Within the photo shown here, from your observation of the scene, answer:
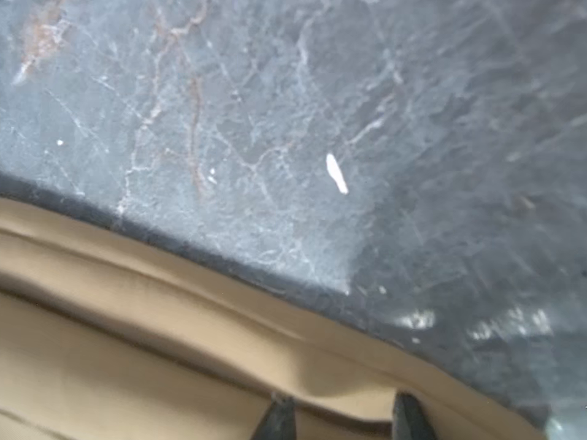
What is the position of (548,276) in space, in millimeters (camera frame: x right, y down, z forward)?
(48, 10, 74)

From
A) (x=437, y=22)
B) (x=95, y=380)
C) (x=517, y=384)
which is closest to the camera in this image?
(x=437, y=22)

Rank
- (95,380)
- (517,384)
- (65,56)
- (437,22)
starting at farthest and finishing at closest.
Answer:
(95,380) → (65,56) → (517,384) → (437,22)

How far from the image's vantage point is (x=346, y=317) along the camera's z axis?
0.107 m

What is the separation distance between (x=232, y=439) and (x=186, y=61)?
9.8 centimetres

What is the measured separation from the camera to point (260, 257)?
114 mm

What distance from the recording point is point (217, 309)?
0.404ft

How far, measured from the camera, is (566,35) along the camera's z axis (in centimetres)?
5.7

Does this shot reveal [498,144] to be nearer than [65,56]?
Yes

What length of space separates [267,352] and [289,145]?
0.178ft

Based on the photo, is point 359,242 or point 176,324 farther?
point 176,324

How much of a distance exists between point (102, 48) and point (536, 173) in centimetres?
10.9

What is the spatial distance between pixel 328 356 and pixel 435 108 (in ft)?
0.213

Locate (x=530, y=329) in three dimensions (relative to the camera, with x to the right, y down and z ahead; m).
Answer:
(0.048, 0.021, 0.080)

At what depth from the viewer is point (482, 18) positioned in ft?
0.203

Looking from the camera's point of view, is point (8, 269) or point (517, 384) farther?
point (8, 269)

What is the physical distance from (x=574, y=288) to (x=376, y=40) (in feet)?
0.186

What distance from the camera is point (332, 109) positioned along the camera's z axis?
0.274 feet

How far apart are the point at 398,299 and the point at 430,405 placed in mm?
25

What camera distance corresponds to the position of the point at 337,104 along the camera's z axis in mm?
83

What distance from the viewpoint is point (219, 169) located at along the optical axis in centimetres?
10.8

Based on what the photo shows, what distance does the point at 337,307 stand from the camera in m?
0.107

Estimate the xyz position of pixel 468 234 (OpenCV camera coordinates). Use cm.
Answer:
(3.5, 0.3, 7.9)
